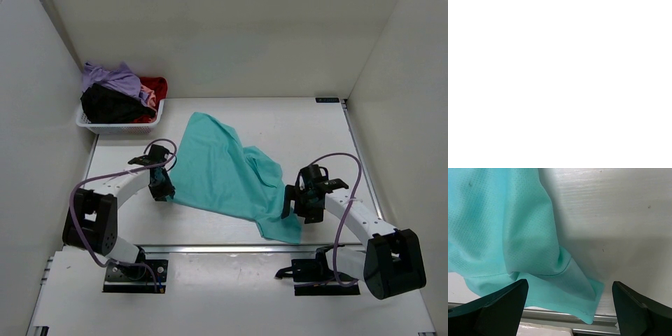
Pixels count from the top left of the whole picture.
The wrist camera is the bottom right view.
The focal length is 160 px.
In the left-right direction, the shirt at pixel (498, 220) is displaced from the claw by 5.6 cm to the left.
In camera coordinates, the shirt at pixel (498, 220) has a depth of 12.8 cm.
